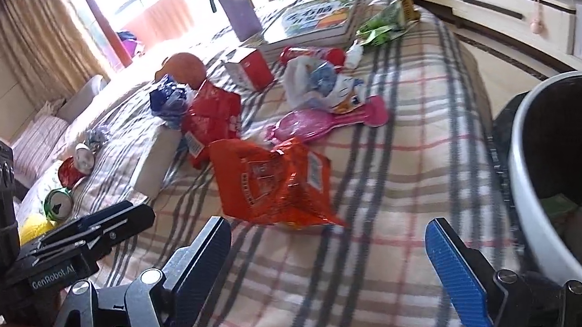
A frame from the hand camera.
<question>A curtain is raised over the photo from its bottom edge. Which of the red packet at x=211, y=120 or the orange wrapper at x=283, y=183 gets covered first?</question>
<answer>the orange wrapper</answer>
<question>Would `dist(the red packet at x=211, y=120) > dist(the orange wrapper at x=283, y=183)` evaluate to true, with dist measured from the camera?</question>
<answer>yes</answer>
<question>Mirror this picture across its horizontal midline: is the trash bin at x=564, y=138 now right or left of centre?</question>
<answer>right</answer>
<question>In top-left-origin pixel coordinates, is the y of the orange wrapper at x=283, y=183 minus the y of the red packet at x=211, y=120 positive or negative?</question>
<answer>positive</answer>
